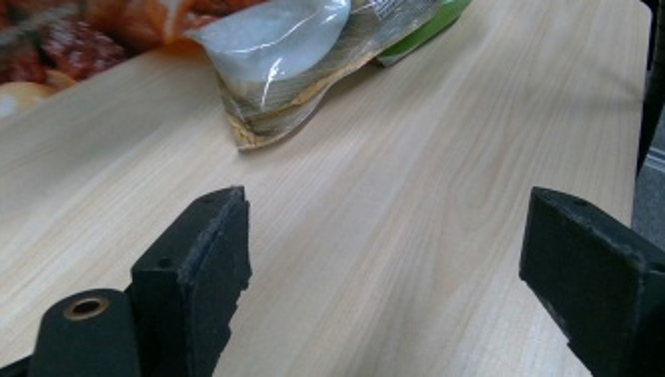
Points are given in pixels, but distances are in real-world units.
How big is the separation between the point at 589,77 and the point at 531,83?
0.147 feet

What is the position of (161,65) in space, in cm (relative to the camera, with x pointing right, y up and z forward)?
(-10.1, 7.3, 26.0)

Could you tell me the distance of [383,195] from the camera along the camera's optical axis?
0.206m

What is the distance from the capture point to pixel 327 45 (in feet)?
0.710

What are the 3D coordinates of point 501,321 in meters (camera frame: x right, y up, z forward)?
(0.067, -0.053, 0.169)

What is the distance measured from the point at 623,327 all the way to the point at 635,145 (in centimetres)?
21.5

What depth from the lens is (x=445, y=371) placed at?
0.155 metres

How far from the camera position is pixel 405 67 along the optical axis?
0.274 meters

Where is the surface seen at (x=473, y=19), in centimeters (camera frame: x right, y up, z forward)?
(10.5, 12.6, 31.9)

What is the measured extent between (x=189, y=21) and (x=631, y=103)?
26.6 centimetres

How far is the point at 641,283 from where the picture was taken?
6.7cm

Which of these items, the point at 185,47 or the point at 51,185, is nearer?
the point at 51,185

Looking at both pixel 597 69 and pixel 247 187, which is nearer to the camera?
pixel 247 187

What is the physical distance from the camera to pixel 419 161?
22.2 centimetres

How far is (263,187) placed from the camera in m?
0.205

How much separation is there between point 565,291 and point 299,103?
0.517 feet

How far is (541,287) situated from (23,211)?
203 mm

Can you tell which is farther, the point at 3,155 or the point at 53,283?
the point at 3,155

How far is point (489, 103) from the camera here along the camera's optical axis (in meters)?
0.256

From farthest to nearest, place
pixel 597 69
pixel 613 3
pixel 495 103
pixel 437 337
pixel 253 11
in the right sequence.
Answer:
1. pixel 613 3
2. pixel 597 69
3. pixel 495 103
4. pixel 253 11
5. pixel 437 337

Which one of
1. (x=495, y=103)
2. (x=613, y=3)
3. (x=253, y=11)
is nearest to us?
(x=253, y=11)

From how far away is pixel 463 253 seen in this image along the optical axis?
188mm

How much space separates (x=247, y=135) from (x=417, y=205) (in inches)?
3.53
